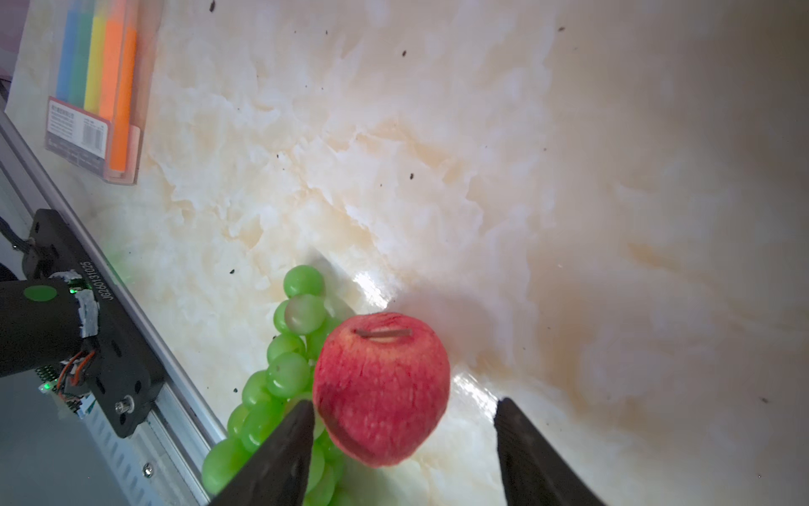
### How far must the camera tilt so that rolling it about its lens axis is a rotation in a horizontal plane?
21 degrees

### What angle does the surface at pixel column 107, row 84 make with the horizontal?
8 degrees

